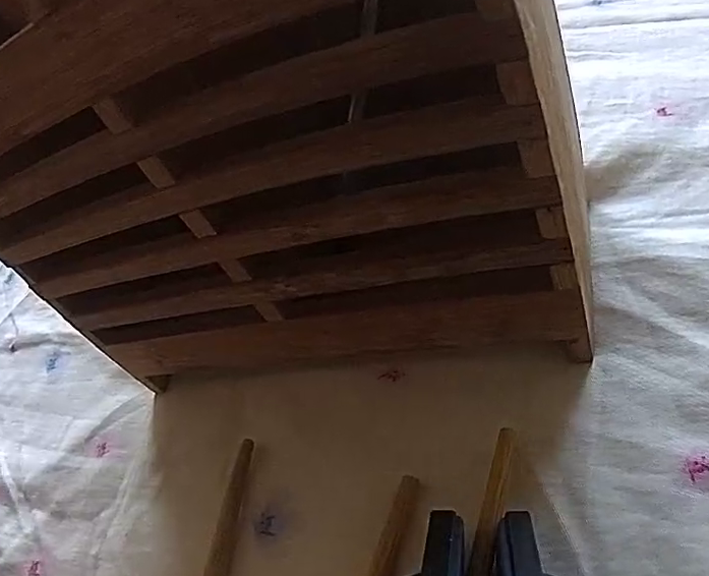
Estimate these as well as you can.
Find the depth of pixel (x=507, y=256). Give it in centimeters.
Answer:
About 12.0 centimeters from the camera.
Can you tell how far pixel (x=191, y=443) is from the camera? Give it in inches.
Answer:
It's roughly 6.9 inches from the lens.
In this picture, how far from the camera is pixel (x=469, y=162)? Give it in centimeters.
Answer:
Its depth is about 10.7 centimeters.
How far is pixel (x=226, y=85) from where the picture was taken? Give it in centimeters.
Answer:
Around 10.1 centimeters.
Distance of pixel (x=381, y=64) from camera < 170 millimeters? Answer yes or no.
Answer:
Yes.
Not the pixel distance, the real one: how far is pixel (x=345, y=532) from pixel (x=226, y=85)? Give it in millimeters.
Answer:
Roughly 99 millimeters.
